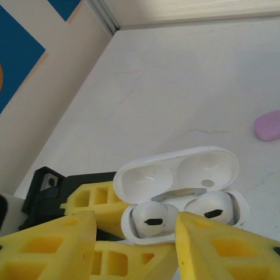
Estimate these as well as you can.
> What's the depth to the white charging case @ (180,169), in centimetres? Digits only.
10.5
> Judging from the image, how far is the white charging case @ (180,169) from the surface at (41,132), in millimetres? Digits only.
683
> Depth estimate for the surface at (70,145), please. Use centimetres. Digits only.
60.4
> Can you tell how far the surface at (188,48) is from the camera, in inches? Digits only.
22.6
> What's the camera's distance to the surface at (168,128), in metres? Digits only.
0.489
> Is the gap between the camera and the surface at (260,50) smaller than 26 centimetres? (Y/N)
N
